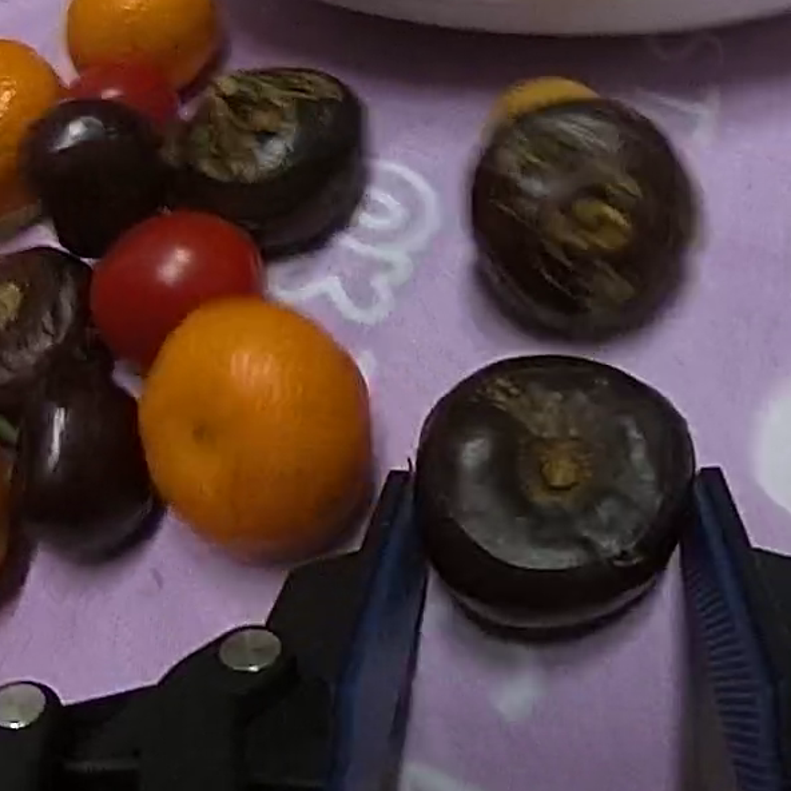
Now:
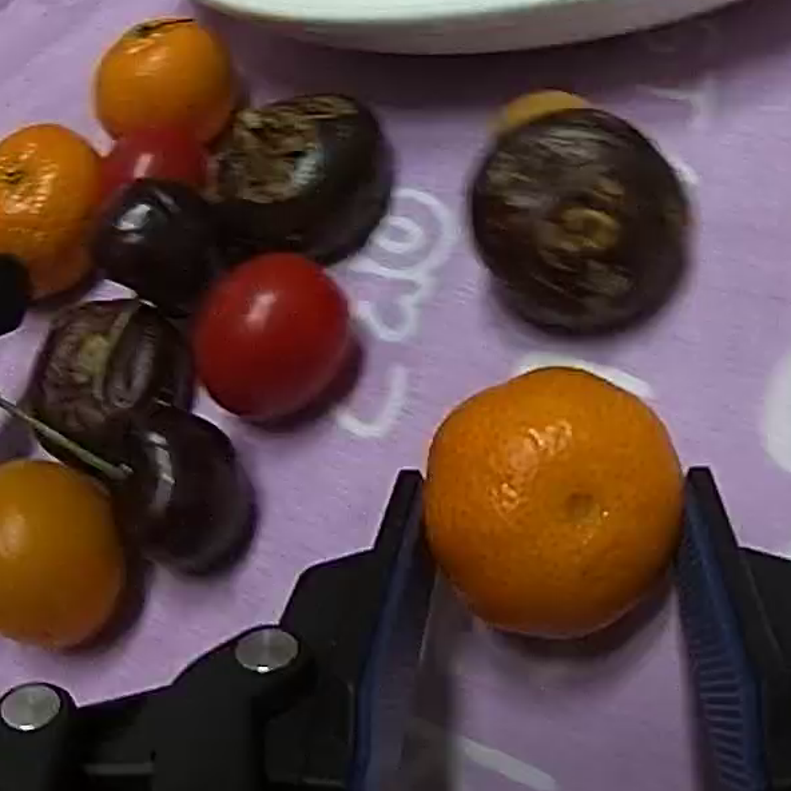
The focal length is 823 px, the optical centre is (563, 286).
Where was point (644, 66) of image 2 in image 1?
[648, 71]
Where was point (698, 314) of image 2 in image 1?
[694, 333]
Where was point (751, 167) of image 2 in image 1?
[754, 189]
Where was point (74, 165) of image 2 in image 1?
[35, 86]
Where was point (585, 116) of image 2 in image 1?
[606, 107]
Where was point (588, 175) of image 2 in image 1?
[606, 168]
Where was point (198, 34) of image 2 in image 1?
out of view
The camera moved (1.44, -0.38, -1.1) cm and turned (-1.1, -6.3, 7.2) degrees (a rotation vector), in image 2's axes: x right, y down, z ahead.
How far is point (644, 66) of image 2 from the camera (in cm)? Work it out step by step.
Match in image 1: (648, 71)
Lens distortion: small
With the camera's turn undone = (648, 71) rotated by (1.1, 6.3, -7.2) degrees = (712, 36)
Disparity in x = 712 − 644 = 68 px
Pixels from centre = 712 − 563 = 149 px
Depth = (focal length × move right − pixels from centre × move ahead) / disparity = (823 × 1.44 − 149 × (-1.1)) / 68 = (1185.12 − (-163.9)) / 68 = 1349.02 / 68 = 19.8 cm
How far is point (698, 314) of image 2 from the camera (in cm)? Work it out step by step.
Match in image 1: (694, 333)
Lens distortion: small
With the camera's turn undone = (694, 333) rotated by (1.1, 6.3, -7.2) degrees = (792, 295)
Disparity in x = 792 − 698 = 94 px
Pixels from centre = 792 − 563 = 229 px
Depth = (focal length × move right − pixels from centre × move ahead) / disparity = (823 × 1.44 − 229 × (-1.1)) / 94 = (1185.12 − (-251.9)) / 94 = 1437.02 / 94 = 15.3 cm
